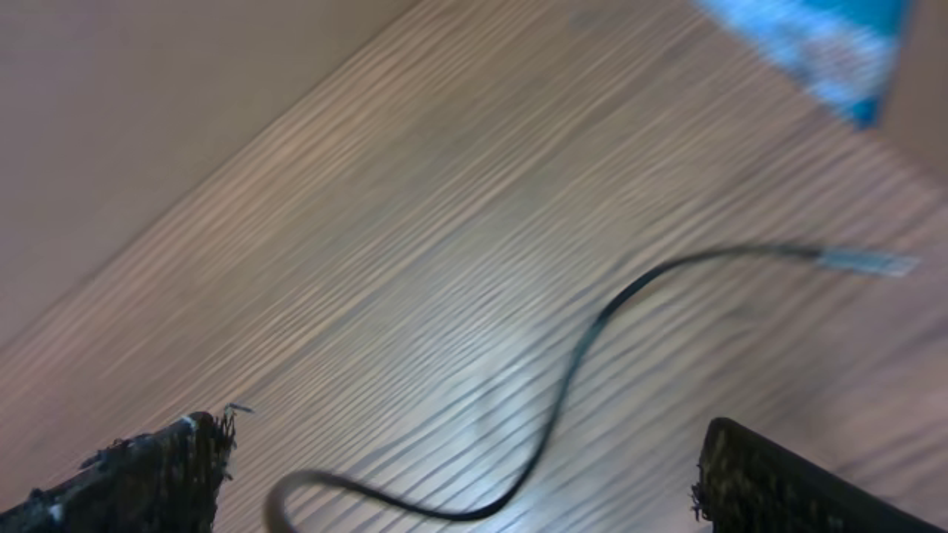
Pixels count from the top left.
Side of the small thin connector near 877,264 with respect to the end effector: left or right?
right
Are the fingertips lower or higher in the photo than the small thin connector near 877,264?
lower
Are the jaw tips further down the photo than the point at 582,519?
no
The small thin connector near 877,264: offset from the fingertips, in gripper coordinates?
right by 21.2 cm, down by 3.2 cm, forward by 15.6 cm
